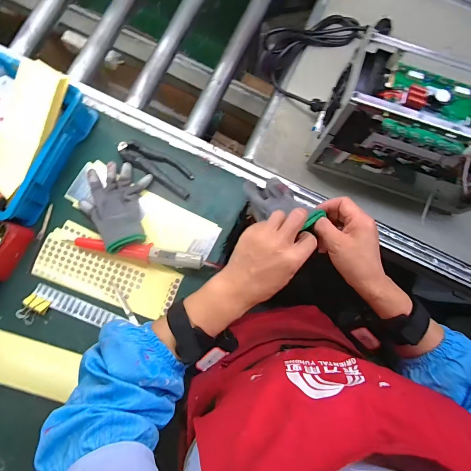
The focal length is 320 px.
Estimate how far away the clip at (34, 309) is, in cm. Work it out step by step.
Opposite edges: (45, 299), (26, 324)
Physical size across the line of sight ≈ 5.9 cm
Size in the image = √((45 − 26)² + (324 − 299)²) = 31 px
Depth = focal length × physical size ÷ size in the image = 320 × 5.9 ÷ 31 = 60.9 cm
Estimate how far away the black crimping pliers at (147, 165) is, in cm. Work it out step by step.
Opposite edges: (117, 148), (190, 194)
Physical size across the line of sight ≈ 17.8 cm
Size in the image = √((190 − 117)² + (194 − 148)²) = 86 px
Depth = focal length × physical size ÷ size in the image = 320 × 17.8 ÷ 86 = 66.2 cm
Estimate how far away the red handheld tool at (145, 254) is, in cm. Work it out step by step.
Opposite edges: (74, 239), (220, 266)
Physical size across the line of sight ≈ 28.5 cm
Size in the image = √((220 − 74)² + (266 − 239)²) = 148 px
Depth = focal length × physical size ÷ size in the image = 320 × 28.5 ÷ 148 = 61.6 cm
